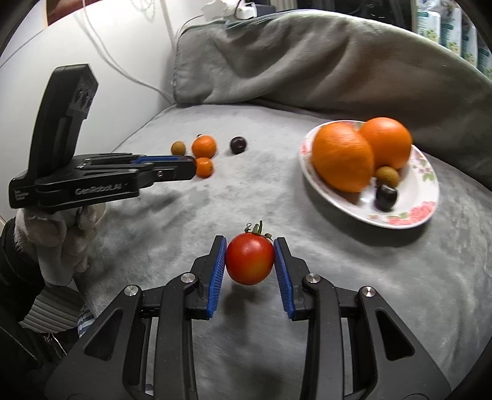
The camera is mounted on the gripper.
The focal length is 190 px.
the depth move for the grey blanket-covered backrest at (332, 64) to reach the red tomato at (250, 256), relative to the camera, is closer
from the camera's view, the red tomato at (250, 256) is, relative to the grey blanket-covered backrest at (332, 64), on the left.
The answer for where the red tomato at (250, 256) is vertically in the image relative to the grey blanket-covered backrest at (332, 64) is down.
